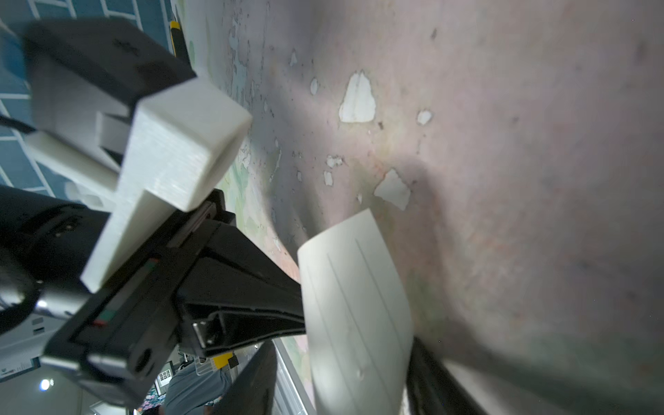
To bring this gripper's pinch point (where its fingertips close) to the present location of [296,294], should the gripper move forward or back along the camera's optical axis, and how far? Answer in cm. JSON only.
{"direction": "forward", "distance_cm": 2.8}

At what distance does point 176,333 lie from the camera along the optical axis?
111 mm

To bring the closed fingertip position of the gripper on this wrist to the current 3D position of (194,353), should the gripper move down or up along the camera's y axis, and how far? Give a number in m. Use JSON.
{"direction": "down", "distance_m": 0.019}

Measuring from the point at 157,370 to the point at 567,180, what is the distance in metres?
0.149

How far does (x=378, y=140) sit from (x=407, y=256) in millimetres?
39

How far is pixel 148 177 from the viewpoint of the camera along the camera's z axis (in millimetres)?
70

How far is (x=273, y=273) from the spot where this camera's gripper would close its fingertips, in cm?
5.0

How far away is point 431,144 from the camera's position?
67mm

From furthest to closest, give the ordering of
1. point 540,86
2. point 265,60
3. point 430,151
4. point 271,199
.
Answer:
point 271,199, point 265,60, point 430,151, point 540,86

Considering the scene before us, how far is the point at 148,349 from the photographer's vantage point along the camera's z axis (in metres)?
0.091

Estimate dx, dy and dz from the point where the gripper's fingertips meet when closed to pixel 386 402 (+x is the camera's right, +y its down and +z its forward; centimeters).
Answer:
(1.4, 0.0, -2.7)

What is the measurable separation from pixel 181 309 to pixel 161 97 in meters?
0.080

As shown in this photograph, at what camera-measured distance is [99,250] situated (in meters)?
0.083

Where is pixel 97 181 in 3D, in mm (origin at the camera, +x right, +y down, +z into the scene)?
(-78, -10, 76)

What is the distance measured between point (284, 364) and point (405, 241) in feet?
0.792

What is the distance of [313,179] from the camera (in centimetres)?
12.2

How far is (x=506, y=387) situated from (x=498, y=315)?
0.020m

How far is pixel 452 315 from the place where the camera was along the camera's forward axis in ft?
0.237

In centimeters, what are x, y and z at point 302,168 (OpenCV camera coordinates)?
(-1.8, -2.4, 12.8)

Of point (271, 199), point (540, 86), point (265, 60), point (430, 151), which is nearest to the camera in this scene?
point (540, 86)

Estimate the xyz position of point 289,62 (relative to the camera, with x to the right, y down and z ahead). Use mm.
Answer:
(-23, -71, 117)

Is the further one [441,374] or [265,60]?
[265,60]

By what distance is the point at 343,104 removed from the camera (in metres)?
0.092

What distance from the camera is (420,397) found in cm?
7.9

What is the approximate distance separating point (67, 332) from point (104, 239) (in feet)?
0.103

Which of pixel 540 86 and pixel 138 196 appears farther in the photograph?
pixel 138 196

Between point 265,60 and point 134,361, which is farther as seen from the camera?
point 265,60
